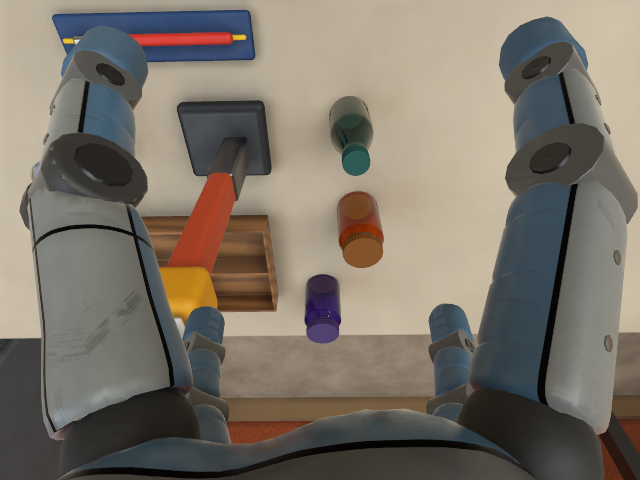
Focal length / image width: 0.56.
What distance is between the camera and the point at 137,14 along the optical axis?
1.554 ft

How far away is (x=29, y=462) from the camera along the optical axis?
2.038 metres

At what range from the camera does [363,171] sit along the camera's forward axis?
0.449 m

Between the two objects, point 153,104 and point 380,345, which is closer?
point 153,104

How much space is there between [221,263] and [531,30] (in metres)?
0.709

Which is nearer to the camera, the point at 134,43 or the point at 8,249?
the point at 134,43

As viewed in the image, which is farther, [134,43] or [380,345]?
[380,345]

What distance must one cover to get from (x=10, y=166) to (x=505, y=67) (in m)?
0.789

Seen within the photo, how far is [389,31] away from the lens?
494 millimetres

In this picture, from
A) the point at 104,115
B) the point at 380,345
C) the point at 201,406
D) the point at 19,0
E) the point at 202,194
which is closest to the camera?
the point at 104,115

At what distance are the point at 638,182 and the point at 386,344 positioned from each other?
183.2 cm

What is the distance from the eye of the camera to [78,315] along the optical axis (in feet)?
0.152

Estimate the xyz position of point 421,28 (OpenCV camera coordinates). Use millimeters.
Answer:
(136, -284, 492)

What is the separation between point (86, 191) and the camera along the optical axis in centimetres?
5.5

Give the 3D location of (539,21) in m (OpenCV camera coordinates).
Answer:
(0.050, -0.050, 0.084)

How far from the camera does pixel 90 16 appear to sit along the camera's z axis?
1.557 ft

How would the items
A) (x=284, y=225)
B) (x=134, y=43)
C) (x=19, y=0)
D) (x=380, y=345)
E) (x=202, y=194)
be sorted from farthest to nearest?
(x=380, y=345) → (x=284, y=225) → (x=19, y=0) → (x=202, y=194) → (x=134, y=43)

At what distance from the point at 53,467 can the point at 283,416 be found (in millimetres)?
1412

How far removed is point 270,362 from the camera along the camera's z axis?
2435 millimetres

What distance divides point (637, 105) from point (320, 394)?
257.2cm

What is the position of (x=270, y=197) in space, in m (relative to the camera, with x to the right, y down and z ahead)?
(-0.089, -0.077, 0.663)

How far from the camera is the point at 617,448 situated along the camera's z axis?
1.763 meters

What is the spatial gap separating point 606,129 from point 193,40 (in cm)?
52.6
